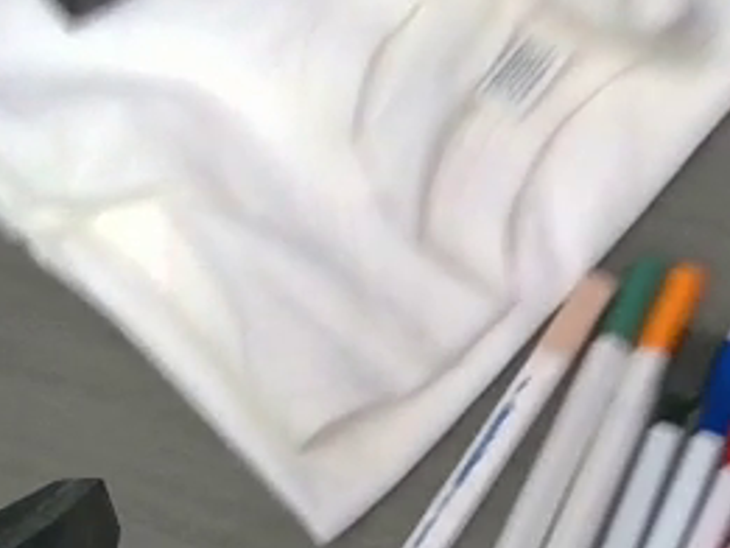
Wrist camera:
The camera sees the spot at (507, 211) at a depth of 393 mm.
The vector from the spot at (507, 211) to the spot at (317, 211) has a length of 61 mm.
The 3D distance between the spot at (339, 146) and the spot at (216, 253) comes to 53 mm.
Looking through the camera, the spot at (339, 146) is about 402 mm away.
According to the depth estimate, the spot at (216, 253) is 392 mm from the camera.
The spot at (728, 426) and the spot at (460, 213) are 109 mm apart.
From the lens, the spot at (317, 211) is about 395 mm away.
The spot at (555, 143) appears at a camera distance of 400 mm.
